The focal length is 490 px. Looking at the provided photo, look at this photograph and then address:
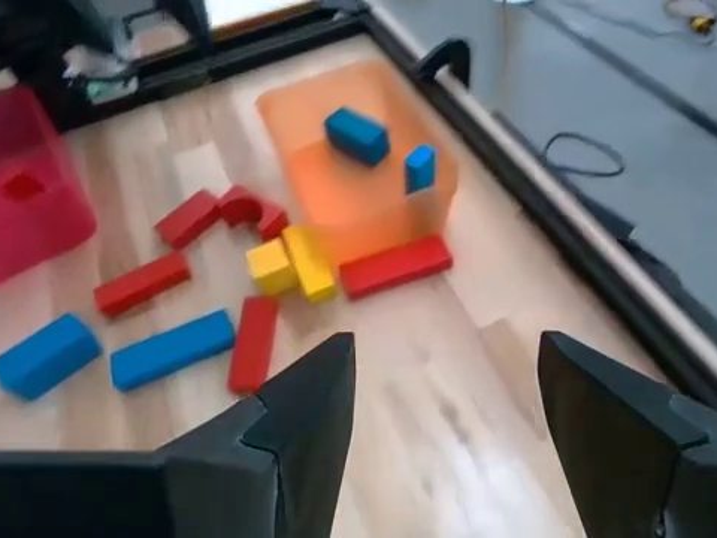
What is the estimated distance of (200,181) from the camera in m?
0.497

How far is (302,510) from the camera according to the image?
0.073 meters

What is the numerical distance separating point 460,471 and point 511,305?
13.2 centimetres

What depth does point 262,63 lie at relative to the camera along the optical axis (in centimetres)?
60.2

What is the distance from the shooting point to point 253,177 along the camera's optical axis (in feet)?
1.614

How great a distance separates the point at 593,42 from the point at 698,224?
1.055 meters

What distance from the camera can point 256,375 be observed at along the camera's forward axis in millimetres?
350

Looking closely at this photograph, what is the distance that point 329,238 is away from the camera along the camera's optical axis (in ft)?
1.236

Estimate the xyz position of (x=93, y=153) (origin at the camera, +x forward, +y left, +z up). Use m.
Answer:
(0.545, 0.285, 0.125)

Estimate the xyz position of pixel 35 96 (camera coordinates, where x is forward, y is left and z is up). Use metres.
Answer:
(0.537, 0.341, 0.182)

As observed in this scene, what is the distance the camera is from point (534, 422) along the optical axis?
0.316 meters

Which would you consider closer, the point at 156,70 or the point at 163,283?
the point at 163,283

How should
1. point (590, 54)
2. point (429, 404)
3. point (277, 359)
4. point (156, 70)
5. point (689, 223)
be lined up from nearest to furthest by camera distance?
point (429, 404) → point (277, 359) → point (156, 70) → point (689, 223) → point (590, 54)

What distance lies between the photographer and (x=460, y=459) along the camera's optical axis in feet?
1.017

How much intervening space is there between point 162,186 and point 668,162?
1.722 meters

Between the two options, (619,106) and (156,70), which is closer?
(156,70)

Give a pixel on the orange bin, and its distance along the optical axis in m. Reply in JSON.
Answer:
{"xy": [354, 186], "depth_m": 0.463}

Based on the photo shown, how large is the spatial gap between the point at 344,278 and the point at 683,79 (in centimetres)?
210.9
